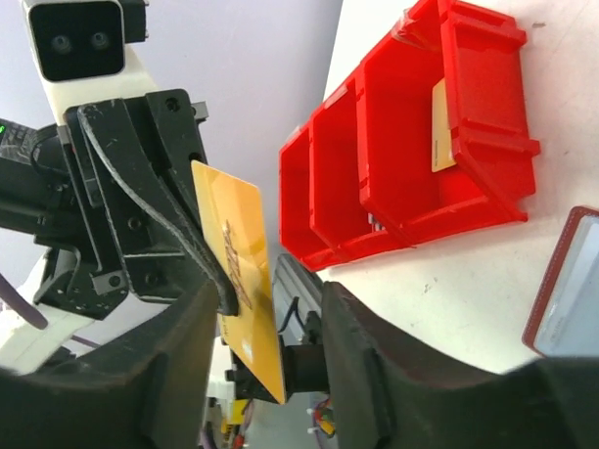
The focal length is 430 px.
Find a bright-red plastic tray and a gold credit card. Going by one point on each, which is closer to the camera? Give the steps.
Bright-red plastic tray: pixel (367, 204), depth ~ 38.4 cm
Gold credit card: pixel (226, 195), depth ~ 14.6 cm
Comparison: 14.6 < 38.4
Closer to the camera: gold credit card
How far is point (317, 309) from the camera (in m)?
0.664
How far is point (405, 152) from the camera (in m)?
0.399
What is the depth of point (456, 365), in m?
0.073
